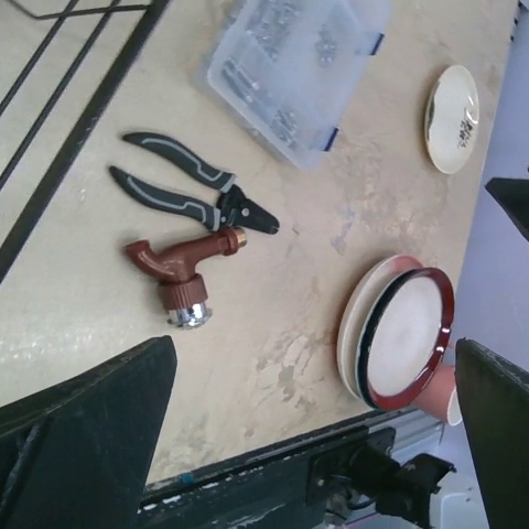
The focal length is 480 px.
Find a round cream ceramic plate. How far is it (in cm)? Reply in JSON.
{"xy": [452, 112], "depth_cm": 71.3}
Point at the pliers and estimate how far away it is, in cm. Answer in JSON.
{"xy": [238, 212], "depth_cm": 44.4}
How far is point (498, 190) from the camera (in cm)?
42.7
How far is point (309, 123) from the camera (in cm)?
46.0
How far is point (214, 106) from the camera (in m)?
0.41
